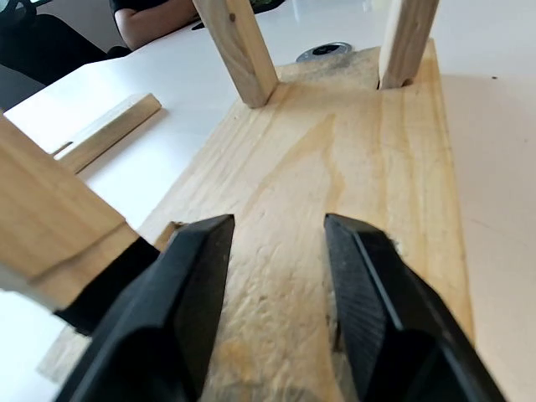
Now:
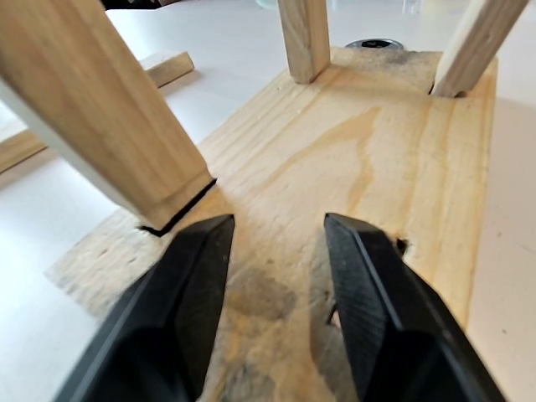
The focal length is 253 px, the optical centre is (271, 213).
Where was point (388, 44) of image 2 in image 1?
[336, 48]
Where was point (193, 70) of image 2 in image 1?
[160, 109]
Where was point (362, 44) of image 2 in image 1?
[313, 53]
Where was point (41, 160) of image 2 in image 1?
hidden
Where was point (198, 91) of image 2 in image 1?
[166, 129]
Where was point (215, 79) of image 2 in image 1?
[182, 114]
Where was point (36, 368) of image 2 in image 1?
out of view
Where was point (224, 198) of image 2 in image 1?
hidden
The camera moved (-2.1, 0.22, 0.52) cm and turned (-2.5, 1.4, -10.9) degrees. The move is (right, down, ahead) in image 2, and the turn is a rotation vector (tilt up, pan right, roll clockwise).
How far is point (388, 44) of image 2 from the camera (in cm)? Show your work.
Same point in image 1: (336, 48)
Lens distortion: small
Corrected for the turn = (336, 48) rotated by (2.5, -1.4, 10.9) degrees = (363, 48)
Disparity in x = 363 - 388 = -25 px
Pixels from centre = 363 - 271 = 92 px
Depth = (focal length * move right - pixels from centre * move ahead) / disparity = (253 * (-2.1) - 92 * 0.52) / (-25) = (-531.3 - 47.84) / (-25) = -579.14 / (-25) = 23.2 cm
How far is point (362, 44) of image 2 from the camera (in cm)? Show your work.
Same point in image 1: (313, 53)
Lens distortion: small
Corrected for the turn = (313, 53) rotated by (2.5, -1.4, 10.9) degrees = (339, 49)
Disparity in x = 339 - 362 = -23 px
Pixels from centre = 339 - 271 = 68 px
Depth = (focal length * move right - pixels from centre * move ahead) / disparity = (253 * (-2.1) - 68 * 0.52) / (-23) = (-531.3 - 35.36) / (-23) = -566.66 / (-23) = 24.6 cm
